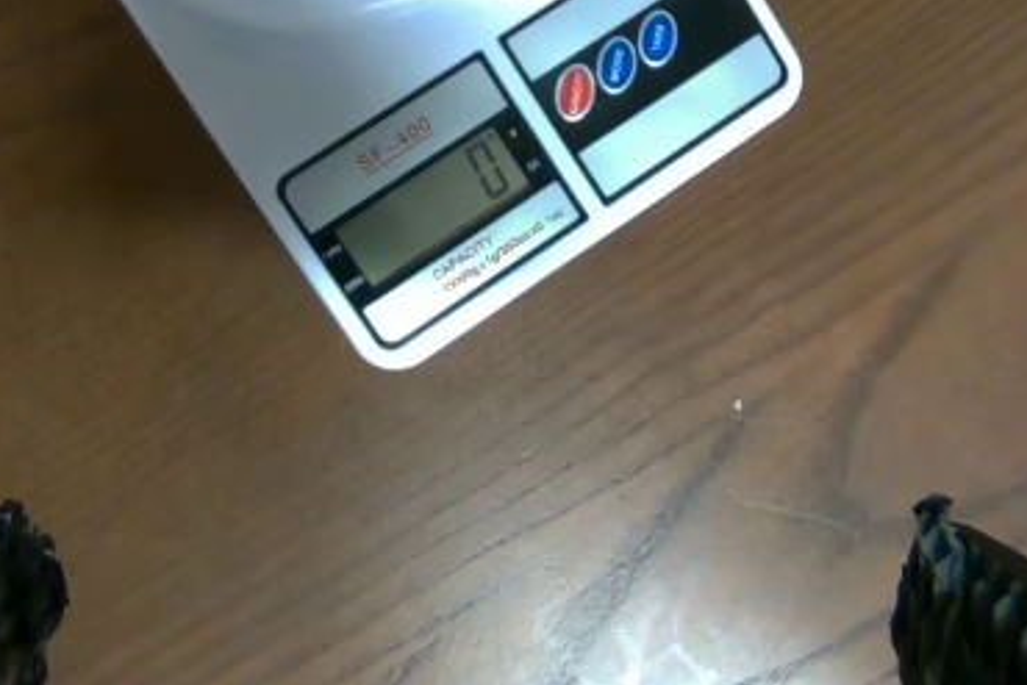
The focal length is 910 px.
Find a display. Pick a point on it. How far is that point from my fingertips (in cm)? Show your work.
Where the fingertips would meet: pixel (476, 574), depth ~ 9.5 cm
Display: pixel (473, 176), depth ~ 24.8 cm
Ahead = object depth - fingertip depth = 24.8 - 9.5 = 15.3 cm
Right of the fingertips ~ -0.2 cm
Down from the fingertips ~ -5.6 cm
Distance = sqrt(ahead**2 + right**2 + down**2) = sqrt(15.3**2 + (-0.2)**2 + (-5.6)**2) = 16.3 cm
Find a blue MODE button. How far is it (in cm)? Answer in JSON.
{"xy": [659, 34], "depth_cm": 25.5}
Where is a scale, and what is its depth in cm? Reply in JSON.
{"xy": [467, 37], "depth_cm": 24.7}
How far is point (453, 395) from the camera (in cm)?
26.0
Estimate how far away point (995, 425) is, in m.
0.271
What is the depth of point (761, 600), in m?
0.261
